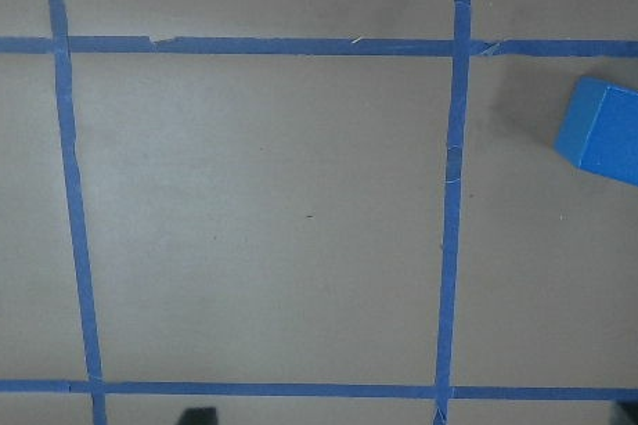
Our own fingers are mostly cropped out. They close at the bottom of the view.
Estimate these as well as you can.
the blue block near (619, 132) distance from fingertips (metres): 0.248
